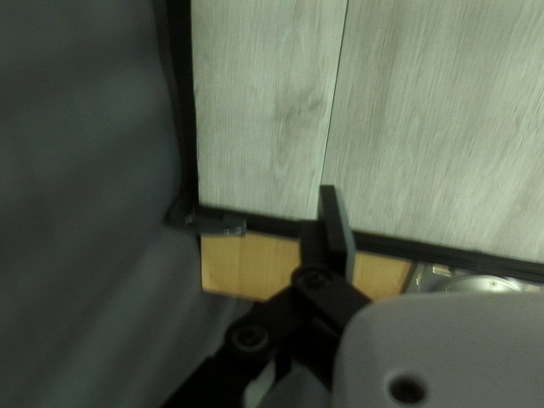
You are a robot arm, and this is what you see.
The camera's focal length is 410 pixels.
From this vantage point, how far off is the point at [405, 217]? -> It's 48.8 cm away.
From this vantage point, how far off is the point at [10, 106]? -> It's 30.0 cm away.
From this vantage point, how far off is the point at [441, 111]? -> It's 42.1 cm away.
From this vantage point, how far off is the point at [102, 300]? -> It's 40.8 cm away.
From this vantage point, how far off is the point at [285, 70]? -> It's 43.3 cm away.
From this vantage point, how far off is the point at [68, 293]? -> It's 36.4 cm away.
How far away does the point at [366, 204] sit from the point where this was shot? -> The depth is 48.9 cm.
